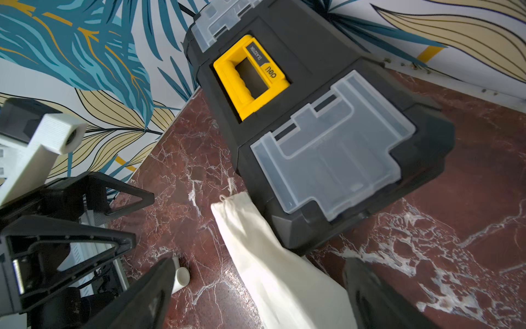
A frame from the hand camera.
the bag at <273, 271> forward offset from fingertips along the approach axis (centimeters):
4.4
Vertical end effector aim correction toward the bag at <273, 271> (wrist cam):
down
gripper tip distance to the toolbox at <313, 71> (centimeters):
19.2
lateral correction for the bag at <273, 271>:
right
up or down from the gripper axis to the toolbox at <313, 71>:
up
